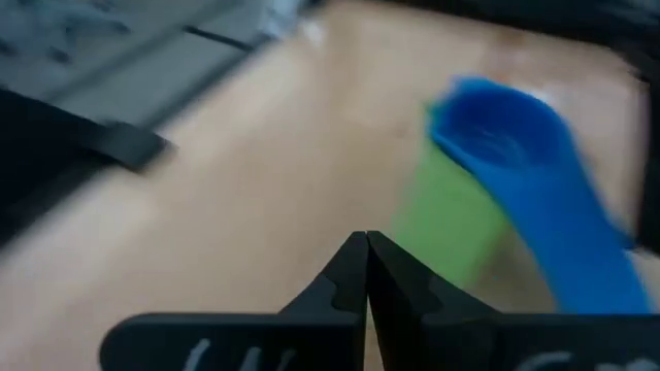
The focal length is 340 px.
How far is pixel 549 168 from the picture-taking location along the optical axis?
13.4 centimetres

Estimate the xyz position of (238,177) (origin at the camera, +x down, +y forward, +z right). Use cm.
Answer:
(-0.6, 18.9, -5.3)

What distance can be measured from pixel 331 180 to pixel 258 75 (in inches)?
4.98

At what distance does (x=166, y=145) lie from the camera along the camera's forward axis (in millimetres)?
210

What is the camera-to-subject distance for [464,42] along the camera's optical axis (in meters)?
0.276

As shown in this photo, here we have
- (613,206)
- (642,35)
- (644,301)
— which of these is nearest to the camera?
(644,301)

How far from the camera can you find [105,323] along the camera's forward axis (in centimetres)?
13.7

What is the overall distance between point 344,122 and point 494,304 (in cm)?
13.4

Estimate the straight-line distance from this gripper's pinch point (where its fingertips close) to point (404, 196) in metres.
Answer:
0.073

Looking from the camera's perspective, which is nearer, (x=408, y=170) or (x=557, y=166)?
(x=557, y=166)

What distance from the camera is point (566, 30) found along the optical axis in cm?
28.5

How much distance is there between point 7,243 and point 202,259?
104mm

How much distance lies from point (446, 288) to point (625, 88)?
25.9cm

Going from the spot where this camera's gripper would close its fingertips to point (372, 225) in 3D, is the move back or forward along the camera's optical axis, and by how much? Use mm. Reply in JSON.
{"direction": "forward", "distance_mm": 55}

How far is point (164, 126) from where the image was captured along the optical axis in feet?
0.737

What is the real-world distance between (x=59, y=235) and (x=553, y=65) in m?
0.338

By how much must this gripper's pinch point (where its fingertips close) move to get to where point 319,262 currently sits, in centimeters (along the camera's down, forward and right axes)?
(1.5, 4.3, -1.6)

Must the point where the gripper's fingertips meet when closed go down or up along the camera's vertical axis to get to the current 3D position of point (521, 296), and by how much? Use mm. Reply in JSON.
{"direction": "down", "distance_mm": 29}

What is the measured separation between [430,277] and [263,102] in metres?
0.196

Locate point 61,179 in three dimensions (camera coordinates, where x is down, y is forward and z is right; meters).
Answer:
(-0.005, 0.194, -0.159)

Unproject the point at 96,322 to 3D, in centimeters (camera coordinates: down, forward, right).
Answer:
(5.6, 13.8, -9.8)

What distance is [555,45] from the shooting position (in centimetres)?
26.8

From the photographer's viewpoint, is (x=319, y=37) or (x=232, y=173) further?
(x=319, y=37)

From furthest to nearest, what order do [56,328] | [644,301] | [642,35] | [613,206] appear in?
[642,35] → [613,206] → [56,328] → [644,301]

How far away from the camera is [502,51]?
265 millimetres

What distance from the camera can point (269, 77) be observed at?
0.258m
